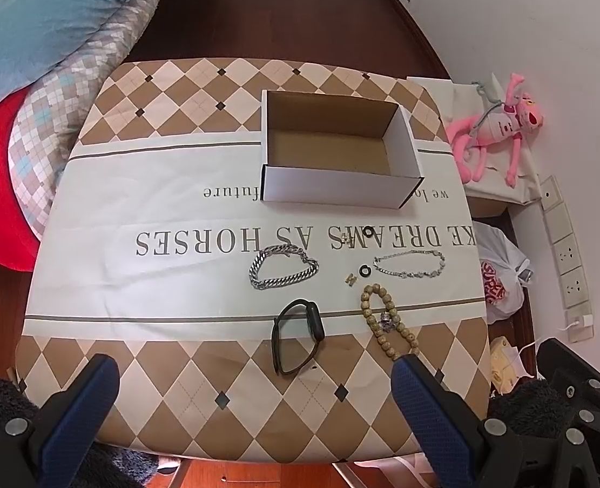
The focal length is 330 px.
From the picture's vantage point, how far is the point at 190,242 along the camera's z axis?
356mm

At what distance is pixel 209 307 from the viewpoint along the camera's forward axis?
1.085 ft

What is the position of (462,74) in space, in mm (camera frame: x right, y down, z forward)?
(676, -674, 1094)

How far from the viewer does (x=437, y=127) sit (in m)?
0.495

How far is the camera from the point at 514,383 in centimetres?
71.3

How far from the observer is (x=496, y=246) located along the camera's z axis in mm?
786

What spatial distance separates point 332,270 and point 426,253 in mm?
128

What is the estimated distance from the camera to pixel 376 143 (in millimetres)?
451

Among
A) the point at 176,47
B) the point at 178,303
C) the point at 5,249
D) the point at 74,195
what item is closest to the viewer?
the point at 178,303

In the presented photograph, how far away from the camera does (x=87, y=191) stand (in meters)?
0.361

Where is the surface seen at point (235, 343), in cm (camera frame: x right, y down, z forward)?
(-6.4, 10.1, 32.0)

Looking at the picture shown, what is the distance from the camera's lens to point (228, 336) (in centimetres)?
32.2

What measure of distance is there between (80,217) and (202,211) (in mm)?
159

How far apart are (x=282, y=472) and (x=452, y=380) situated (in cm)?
51.4

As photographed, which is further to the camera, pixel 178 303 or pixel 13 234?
pixel 13 234

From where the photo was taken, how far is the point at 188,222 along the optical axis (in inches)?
14.37

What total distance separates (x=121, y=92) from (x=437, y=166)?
0.503m

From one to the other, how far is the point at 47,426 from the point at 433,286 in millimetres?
396

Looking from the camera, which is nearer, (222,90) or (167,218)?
(167,218)

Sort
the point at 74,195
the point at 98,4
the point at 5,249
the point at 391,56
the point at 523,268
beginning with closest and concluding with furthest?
the point at 74,195 < the point at 98,4 < the point at 5,249 < the point at 523,268 < the point at 391,56

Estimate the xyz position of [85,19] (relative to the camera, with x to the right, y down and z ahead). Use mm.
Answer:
(-369, -424, 405)

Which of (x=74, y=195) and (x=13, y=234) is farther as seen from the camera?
(x=13, y=234)

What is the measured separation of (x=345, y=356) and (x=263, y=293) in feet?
0.361
